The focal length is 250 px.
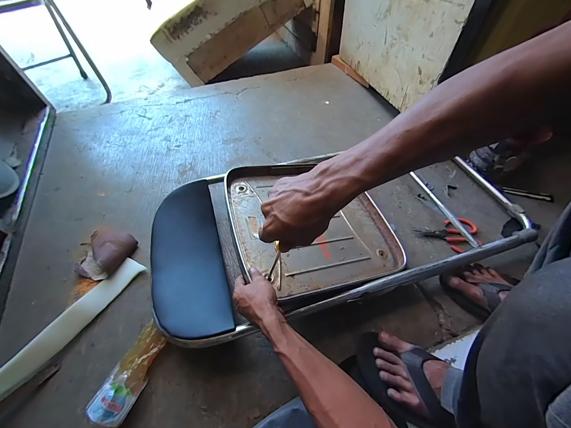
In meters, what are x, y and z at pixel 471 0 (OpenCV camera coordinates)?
(0.422, -0.484, 0.565)

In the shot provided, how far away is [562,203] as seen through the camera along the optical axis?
0.71 meters

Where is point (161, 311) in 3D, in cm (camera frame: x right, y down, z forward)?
(-24.7, 19.3, 49.6)

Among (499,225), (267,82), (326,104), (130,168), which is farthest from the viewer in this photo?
(267,82)

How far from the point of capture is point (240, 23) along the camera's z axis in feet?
3.63

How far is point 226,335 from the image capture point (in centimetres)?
45.2

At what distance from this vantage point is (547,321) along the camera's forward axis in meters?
0.17

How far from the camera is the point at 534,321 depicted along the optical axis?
179mm

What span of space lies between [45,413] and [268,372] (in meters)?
0.42

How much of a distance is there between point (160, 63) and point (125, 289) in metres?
1.38

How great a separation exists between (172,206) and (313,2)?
1.20 meters

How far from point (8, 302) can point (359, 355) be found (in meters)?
0.80

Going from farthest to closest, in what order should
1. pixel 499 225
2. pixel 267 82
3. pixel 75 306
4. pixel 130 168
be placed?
pixel 267 82 > pixel 130 168 > pixel 499 225 > pixel 75 306

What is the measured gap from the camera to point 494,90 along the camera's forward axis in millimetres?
206

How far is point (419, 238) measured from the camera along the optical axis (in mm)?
660

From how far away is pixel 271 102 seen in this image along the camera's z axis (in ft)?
3.32

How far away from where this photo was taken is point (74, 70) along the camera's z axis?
1.49 metres

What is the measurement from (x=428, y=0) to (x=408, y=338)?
2.790 feet

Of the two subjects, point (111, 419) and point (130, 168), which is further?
point (130, 168)

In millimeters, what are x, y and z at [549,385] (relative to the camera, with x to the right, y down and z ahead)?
(182, 118, 171)

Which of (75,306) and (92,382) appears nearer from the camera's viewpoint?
(92,382)

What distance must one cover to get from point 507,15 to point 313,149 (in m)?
0.58

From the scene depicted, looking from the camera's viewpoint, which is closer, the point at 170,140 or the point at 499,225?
the point at 499,225
